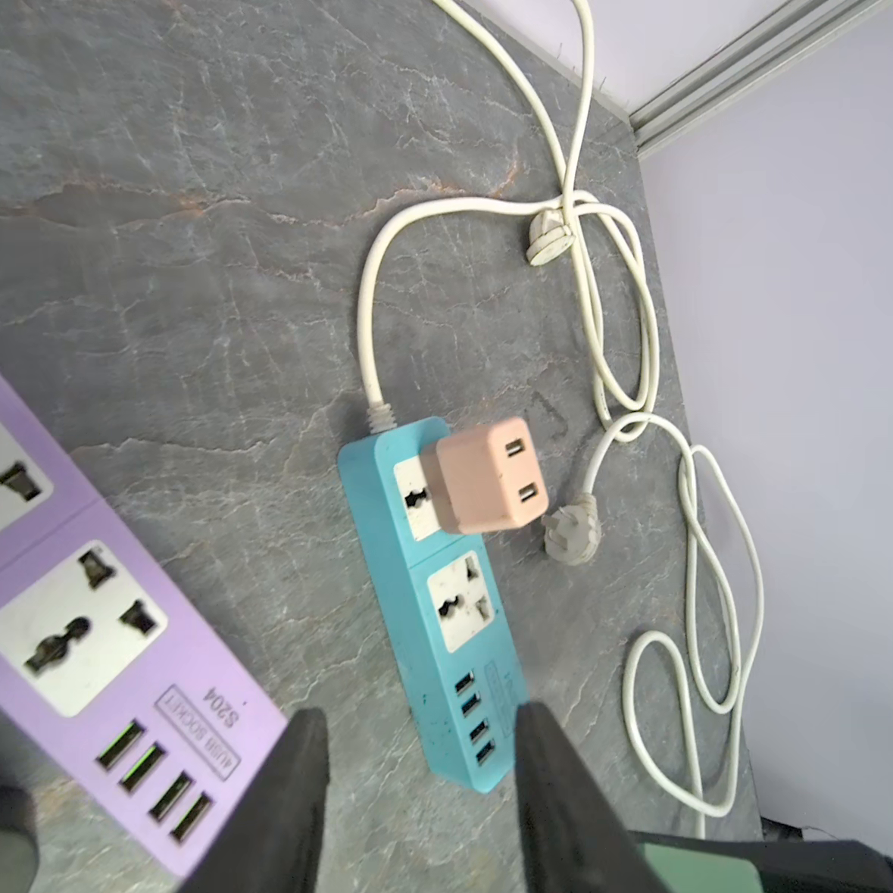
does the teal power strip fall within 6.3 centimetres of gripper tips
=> No
